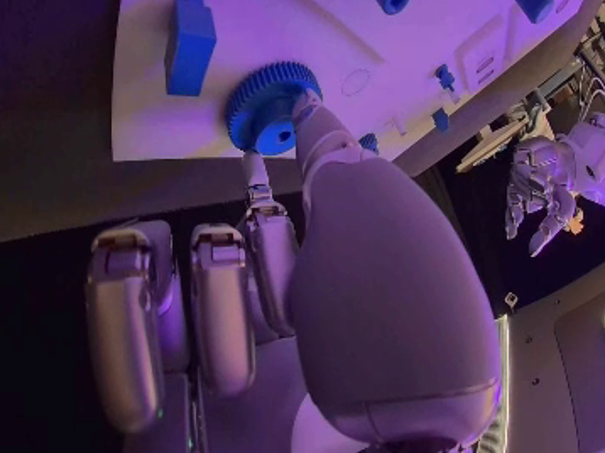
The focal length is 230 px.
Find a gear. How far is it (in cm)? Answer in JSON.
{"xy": [271, 107], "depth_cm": 11.9}
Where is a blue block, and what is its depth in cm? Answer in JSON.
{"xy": [188, 43], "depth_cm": 5.6}
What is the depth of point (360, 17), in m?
0.093
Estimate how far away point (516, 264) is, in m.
2.019
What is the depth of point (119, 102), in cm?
8.0
